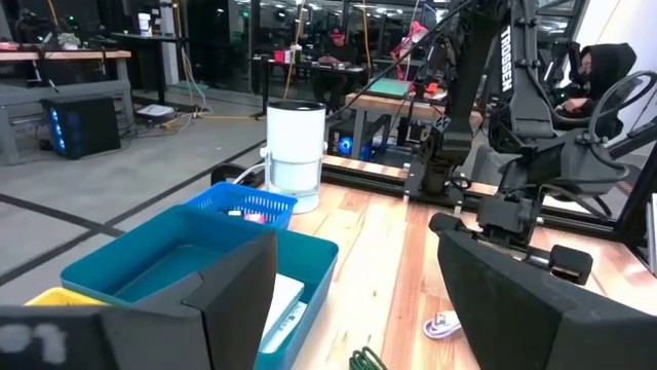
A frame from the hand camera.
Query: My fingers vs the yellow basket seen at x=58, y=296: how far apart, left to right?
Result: left: 27.3 centimetres
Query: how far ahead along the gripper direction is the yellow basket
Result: approximately 16.4 centimetres
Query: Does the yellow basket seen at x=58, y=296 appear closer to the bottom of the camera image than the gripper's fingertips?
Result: yes
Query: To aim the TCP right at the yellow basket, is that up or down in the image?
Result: down
